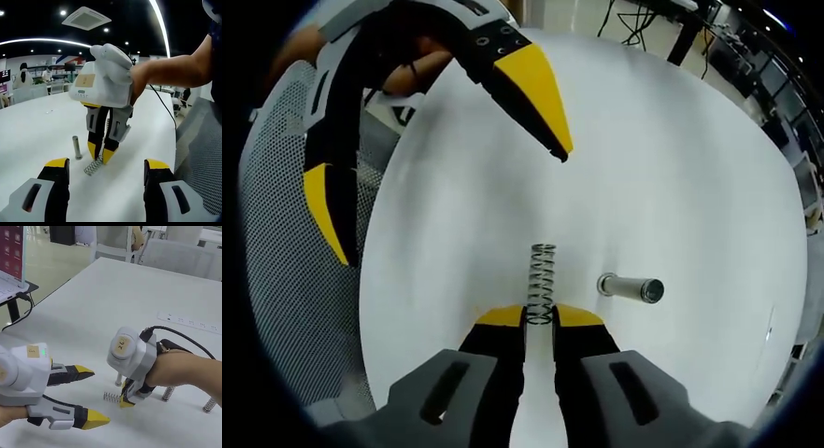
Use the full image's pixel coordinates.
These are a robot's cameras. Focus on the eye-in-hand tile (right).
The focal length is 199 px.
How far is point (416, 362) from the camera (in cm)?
10.7
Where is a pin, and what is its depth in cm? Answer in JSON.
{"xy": [630, 288], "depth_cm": 8.4}
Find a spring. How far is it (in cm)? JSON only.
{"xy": [543, 278], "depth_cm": 12.4}
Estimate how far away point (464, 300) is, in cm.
12.2
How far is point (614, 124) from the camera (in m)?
0.161
